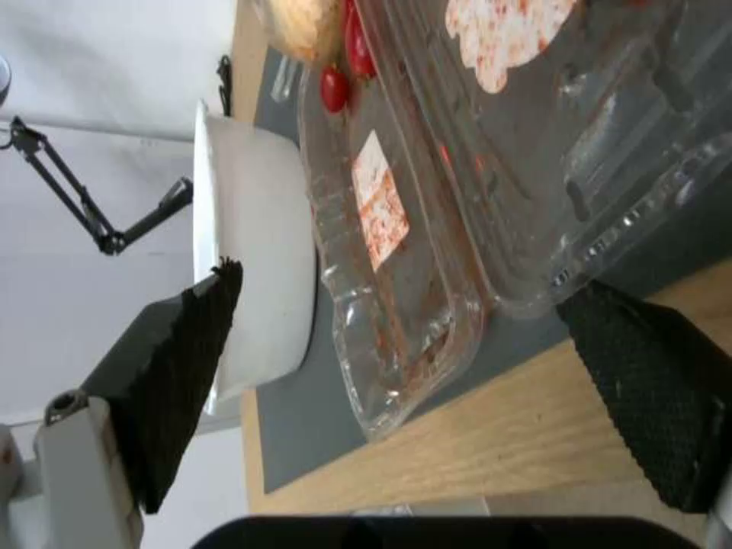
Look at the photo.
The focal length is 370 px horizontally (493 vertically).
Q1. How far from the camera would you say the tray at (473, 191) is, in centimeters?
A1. 16.0

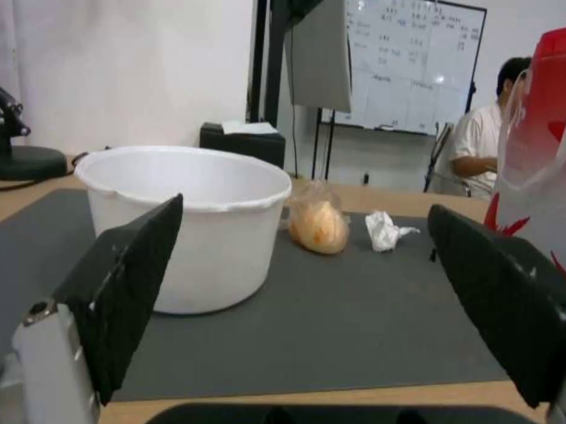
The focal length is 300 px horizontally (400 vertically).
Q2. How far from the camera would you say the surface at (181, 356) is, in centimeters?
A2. 24.4

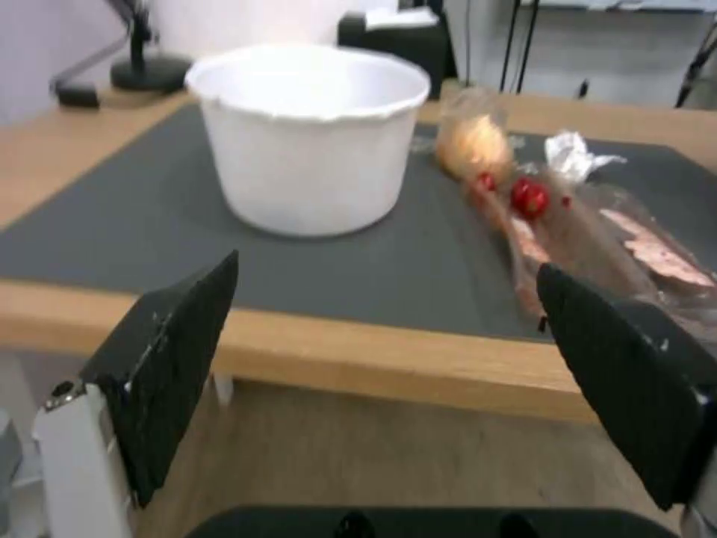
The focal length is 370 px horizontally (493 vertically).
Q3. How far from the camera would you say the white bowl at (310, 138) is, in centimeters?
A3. 26.8

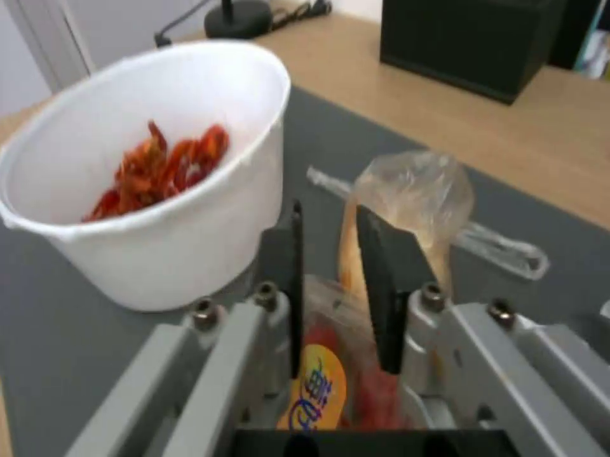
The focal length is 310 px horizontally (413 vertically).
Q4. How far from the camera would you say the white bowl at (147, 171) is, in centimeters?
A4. 31.9

